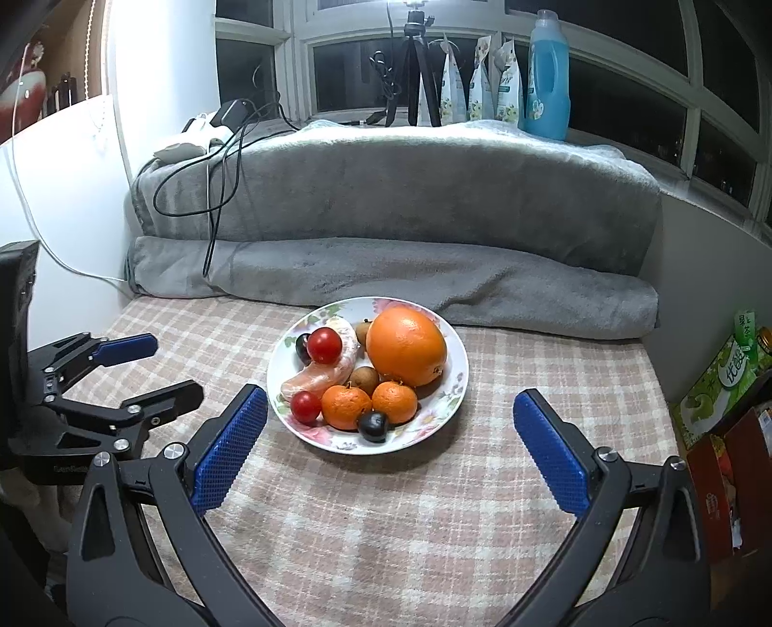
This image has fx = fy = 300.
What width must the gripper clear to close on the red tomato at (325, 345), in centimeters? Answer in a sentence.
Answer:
A grasp on the red tomato at (325, 345) requires a jaw opening of about 3.1 cm.
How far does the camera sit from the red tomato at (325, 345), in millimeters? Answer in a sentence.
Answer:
The camera is separated from the red tomato at (325, 345) by 249 mm.
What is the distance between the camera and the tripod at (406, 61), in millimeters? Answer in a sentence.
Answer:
The tripod at (406, 61) has a depth from the camera of 337 mm.
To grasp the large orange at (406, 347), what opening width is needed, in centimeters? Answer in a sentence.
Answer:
Edge to edge, the large orange at (406, 347) spans 7.1 cm.
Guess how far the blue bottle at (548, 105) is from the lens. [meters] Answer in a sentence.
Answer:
The camera is separated from the blue bottle at (548, 105) by 0.425 m.
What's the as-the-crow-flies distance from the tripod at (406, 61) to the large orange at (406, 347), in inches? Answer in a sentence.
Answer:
The straight-line distance between the tripod at (406, 61) and the large orange at (406, 347) is 16.2 in.
